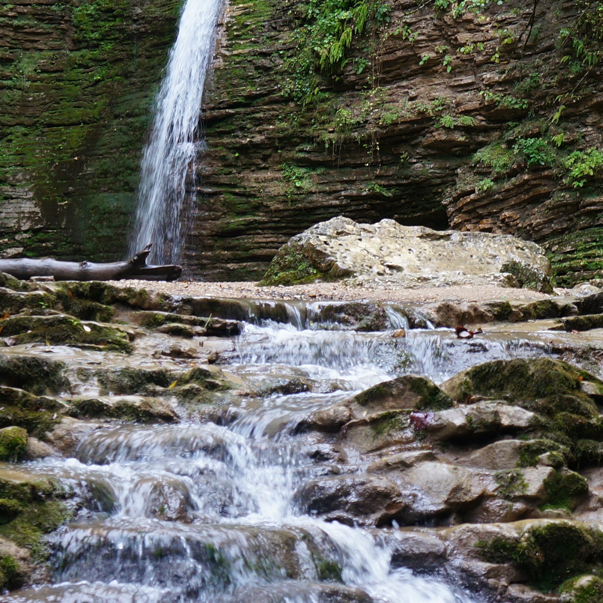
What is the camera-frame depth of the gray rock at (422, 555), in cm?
443.4
